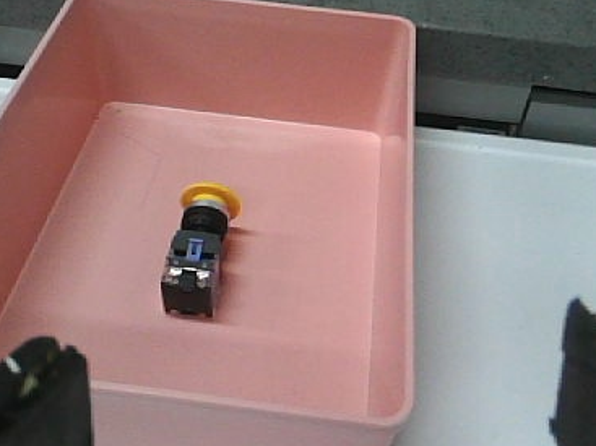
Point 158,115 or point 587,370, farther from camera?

Point 158,115, by depth.

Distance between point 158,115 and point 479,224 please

About 10.0in apart.

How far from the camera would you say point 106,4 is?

That's 21.9in.

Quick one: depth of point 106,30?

Around 22.4in.

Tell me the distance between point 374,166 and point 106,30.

It's about 8.6in.

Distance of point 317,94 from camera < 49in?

Yes.

